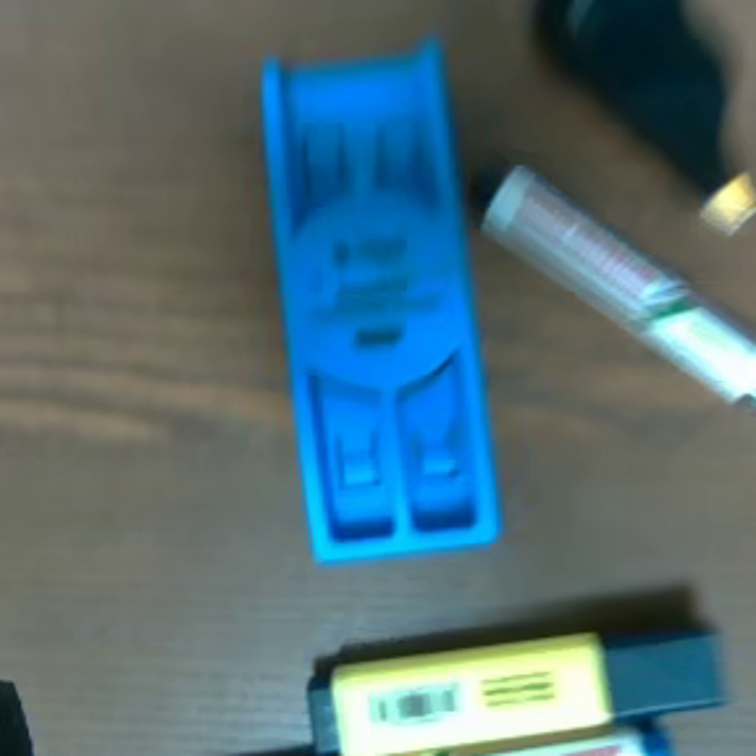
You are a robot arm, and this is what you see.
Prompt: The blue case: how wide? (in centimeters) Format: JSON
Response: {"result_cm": 5.1}

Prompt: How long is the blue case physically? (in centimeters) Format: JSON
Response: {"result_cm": 14.7}

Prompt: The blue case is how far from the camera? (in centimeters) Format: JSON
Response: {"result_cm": 24.9}

